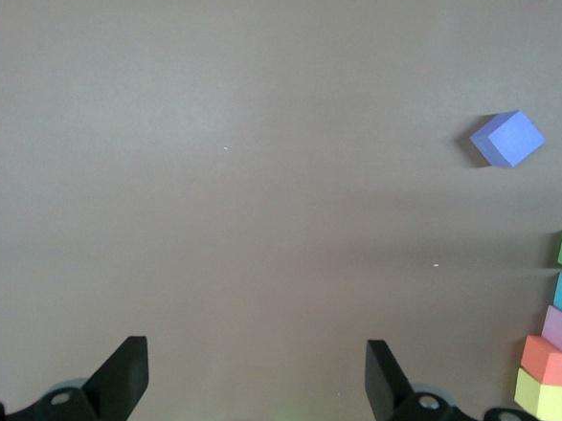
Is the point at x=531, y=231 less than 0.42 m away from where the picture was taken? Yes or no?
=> No
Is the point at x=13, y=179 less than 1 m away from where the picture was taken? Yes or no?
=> Yes
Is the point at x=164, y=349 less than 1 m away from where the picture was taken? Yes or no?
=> Yes
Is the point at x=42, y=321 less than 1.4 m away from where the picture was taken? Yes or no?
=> Yes
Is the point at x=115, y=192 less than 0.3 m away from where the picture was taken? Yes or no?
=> No
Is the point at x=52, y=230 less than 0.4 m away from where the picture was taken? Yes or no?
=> No
